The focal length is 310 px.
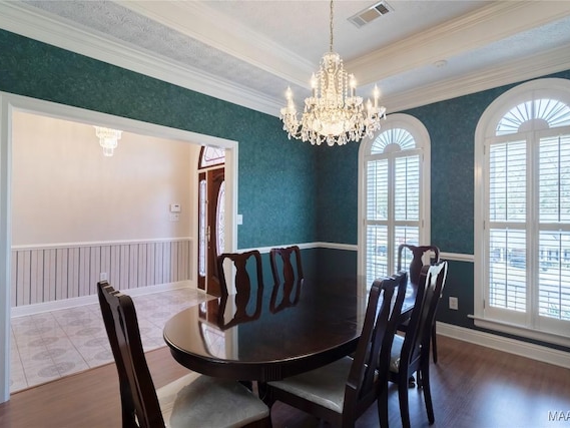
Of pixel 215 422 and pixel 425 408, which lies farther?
pixel 425 408

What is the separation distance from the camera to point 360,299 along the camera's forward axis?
226cm

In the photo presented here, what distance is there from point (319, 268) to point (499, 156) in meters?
2.69

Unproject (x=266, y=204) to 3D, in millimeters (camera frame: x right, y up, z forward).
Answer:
(-230, 116, 4049)

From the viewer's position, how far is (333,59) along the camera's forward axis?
2325 mm

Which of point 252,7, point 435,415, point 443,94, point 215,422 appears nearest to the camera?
point 215,422

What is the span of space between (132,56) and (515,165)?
3.73 meters

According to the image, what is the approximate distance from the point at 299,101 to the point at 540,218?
2932mm

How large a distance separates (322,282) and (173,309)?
260cm

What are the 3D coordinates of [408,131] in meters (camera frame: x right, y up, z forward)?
(1.52, 1.01, 3.79)

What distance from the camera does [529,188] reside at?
291 centimetres

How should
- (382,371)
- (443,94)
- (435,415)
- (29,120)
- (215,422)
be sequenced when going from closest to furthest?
(215,422), (382,371), (435,415), (443,94), (29,120)

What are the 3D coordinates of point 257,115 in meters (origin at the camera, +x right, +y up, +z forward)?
(-0.34, 1.23, 3.92)

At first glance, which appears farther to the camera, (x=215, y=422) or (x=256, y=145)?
(x=256, y=145)

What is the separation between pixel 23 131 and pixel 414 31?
4892mm

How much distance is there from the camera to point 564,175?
2.74 meters

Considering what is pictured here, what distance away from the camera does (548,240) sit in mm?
2813

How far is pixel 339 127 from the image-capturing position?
231 centimetres

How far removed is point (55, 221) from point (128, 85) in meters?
2.73

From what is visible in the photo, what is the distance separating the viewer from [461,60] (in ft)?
9.59

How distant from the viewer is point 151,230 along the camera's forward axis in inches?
211

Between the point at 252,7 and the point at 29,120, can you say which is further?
the point at 29,120

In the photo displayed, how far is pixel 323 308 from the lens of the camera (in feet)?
6.72
